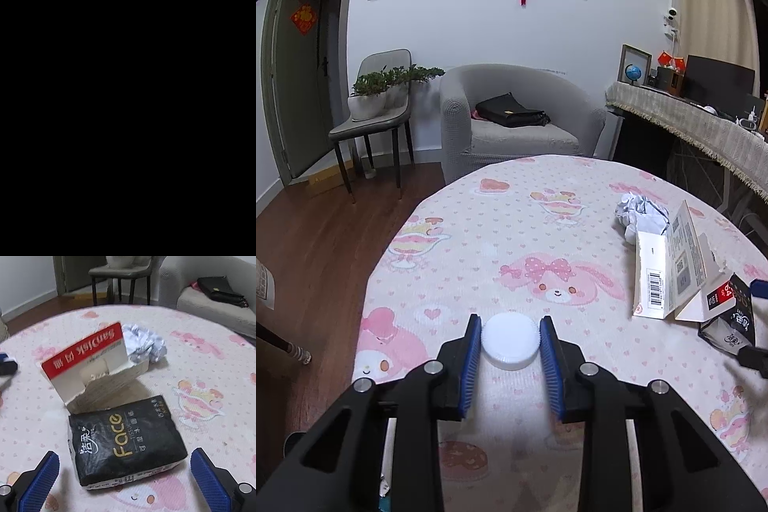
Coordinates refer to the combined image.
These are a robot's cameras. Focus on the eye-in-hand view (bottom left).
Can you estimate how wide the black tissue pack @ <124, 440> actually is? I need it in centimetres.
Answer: 7.3 cm
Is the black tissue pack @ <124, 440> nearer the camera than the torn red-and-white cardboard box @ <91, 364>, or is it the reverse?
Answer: The black tissue pack
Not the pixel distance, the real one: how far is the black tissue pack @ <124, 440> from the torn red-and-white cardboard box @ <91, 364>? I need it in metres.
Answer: 0.078 m
